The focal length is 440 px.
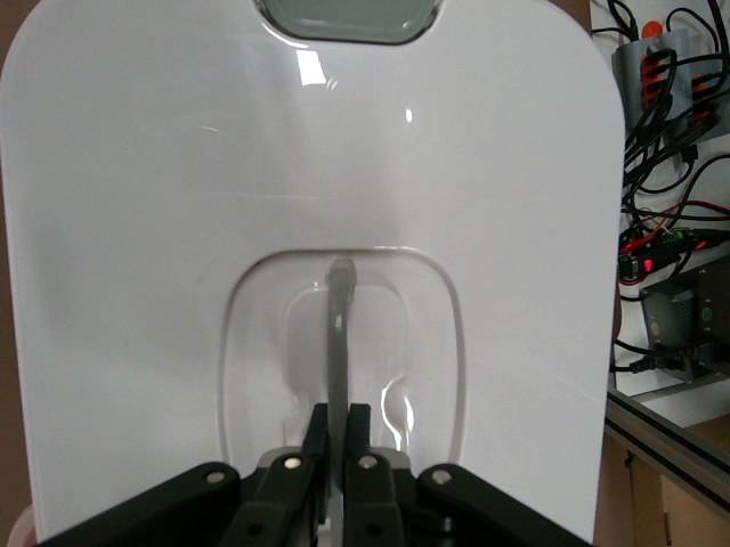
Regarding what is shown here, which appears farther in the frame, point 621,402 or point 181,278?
point 621,402

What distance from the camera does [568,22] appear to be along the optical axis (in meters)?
0.166

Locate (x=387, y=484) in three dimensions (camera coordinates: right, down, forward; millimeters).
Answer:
(5, 50, 107)

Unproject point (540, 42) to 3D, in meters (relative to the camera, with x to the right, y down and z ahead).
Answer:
(0.065, -0.089, 0.166)

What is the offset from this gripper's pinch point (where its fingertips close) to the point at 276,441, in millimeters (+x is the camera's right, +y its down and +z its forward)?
(-27, 5, 17)

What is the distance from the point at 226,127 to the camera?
0.513ft

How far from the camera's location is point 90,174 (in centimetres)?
15.2

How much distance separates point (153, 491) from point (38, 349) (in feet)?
0.295

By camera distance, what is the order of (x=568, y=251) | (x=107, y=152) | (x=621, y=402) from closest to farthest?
1. (x=107, y=152)
2. (x=568, y=251)
3. (x=621, y=402)

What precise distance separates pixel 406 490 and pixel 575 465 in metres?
0.123

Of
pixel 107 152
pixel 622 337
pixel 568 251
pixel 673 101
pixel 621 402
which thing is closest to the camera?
pixel 107 152

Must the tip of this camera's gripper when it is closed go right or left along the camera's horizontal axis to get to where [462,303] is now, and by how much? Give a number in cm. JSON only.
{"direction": "right", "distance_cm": 4.9}

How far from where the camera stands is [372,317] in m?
0.178

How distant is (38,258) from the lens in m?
0.153

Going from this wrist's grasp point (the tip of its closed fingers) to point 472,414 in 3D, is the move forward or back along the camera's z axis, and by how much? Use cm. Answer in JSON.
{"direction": "forward", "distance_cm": 2.4}

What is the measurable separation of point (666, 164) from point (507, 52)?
1.625ft

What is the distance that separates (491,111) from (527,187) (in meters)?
0.033

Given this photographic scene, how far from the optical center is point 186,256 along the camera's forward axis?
162 mm

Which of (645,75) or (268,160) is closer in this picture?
(268,160)

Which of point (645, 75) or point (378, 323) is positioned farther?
point (645, 75)

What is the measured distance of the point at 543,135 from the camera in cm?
17.2

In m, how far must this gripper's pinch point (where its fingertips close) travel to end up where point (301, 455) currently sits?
0.044

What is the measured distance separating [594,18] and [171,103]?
0.536 meters

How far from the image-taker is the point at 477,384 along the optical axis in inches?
7.34

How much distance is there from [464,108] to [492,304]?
78mm

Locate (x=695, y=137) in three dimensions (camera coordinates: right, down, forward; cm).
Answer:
(37.5, -16.2, 50.3)

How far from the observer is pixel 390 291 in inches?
6.98
